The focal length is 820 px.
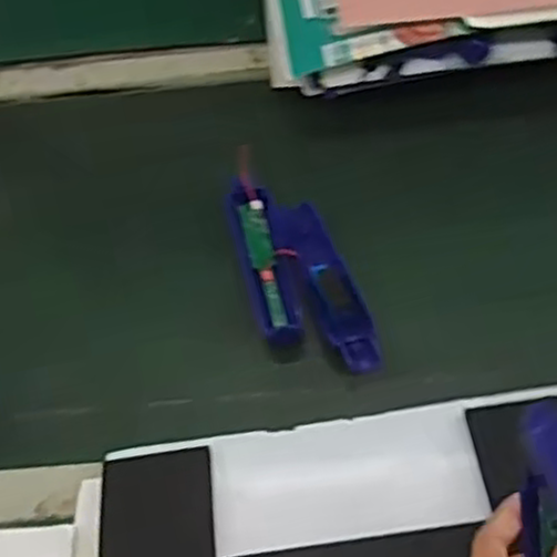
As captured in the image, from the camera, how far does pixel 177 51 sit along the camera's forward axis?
2.887ft

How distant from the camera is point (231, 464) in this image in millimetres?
567

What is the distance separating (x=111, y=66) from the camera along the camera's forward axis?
865 mm

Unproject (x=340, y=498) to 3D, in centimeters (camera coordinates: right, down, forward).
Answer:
(4.1, 14.5, 53.9)

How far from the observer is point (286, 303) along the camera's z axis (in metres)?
0.654

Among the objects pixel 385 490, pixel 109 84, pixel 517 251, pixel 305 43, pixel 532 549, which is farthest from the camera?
pixel 517 251

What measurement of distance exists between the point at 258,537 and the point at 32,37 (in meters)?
0.723

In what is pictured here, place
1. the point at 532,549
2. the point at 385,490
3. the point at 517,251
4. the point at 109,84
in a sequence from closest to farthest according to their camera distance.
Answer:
the point at 532,549, the point at 385,490, the point at 109,84, the point at 517,251

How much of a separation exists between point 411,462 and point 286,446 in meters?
0.088

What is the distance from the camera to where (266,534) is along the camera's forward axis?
0.536 m

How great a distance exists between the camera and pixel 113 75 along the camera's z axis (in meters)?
0.861

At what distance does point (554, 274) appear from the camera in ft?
3.071

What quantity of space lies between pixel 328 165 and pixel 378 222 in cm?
9.4

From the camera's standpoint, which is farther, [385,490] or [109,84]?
[109,84]

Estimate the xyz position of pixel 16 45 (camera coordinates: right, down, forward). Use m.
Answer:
(-0.318, -0.283, 0.996)

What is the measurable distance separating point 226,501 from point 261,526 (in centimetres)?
3.1

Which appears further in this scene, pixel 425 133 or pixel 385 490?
pixel 425 133

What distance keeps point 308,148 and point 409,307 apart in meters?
0.235

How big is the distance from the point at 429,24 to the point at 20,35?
53.6 cm

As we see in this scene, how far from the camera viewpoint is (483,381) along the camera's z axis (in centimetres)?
100.2

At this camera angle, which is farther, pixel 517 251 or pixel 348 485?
pixel 517 251

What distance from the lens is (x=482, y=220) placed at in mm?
965

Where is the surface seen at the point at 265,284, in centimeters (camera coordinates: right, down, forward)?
(-1.1, 0.4, 66.2)
